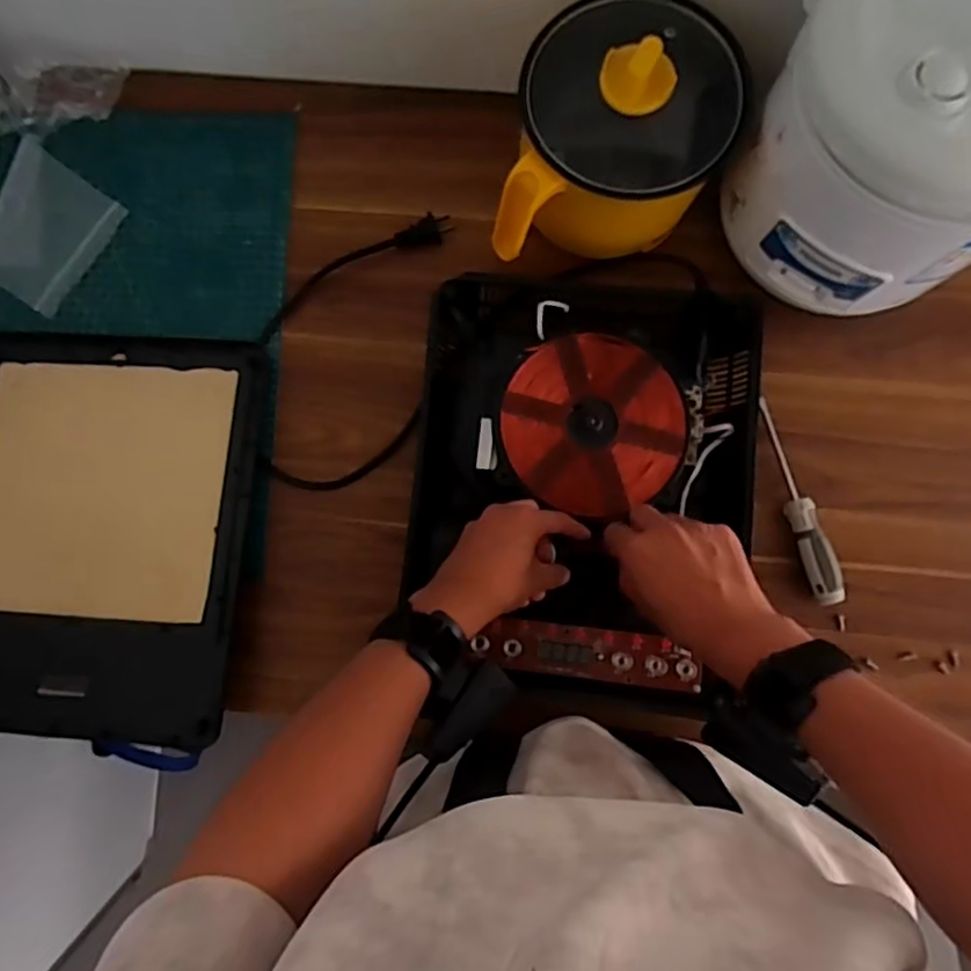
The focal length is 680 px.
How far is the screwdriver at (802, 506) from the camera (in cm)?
58.6
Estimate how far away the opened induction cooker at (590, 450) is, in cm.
58.2
